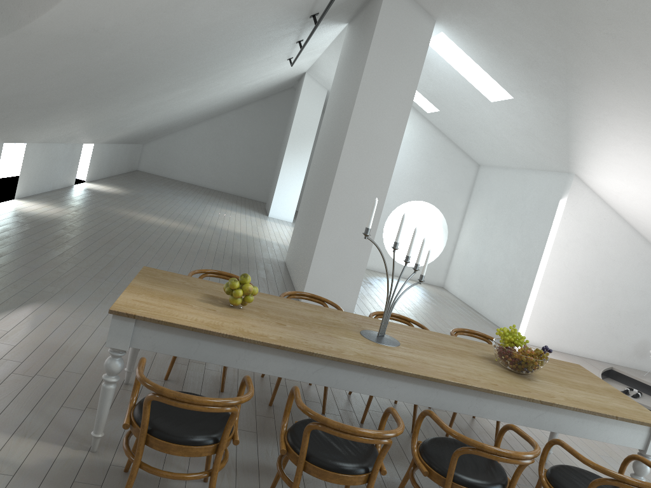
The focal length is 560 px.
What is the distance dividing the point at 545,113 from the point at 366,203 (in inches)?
98.8

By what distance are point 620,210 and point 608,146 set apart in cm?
195

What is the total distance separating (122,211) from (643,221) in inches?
336

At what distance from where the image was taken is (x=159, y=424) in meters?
2.46

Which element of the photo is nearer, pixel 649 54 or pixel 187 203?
pixel 649 54

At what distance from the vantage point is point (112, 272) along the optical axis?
20.7 feet

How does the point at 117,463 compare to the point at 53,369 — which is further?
the point at 53,369

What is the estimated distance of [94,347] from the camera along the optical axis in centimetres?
423

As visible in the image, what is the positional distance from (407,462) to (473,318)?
5843 millimetres

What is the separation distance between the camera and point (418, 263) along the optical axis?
3.67 meters

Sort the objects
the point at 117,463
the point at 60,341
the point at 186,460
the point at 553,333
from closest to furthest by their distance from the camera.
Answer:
the point at 117,463 → the point at 186,460 → the point at 60,341 → the point at 553,333

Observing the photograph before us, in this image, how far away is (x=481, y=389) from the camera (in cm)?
316

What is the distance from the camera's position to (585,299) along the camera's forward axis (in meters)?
8.49

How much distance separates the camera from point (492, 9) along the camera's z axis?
5745 mm

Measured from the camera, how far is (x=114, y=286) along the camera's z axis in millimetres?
5845

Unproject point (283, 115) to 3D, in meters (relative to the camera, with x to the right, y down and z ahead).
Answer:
(-1.47, -3.89, 19.59)

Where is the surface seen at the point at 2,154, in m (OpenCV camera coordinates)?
(-11.92, -2.70, 20.82)

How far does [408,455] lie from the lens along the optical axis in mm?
3869

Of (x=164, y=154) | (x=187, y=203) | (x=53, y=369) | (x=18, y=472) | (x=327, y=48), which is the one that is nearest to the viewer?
(x=18, y=472)

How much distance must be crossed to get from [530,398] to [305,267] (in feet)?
14.9

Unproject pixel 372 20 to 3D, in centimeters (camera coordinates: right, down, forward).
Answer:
(60, -262, 713)

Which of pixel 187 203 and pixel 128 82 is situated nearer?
pixel 128 82

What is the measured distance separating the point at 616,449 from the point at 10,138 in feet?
26.7
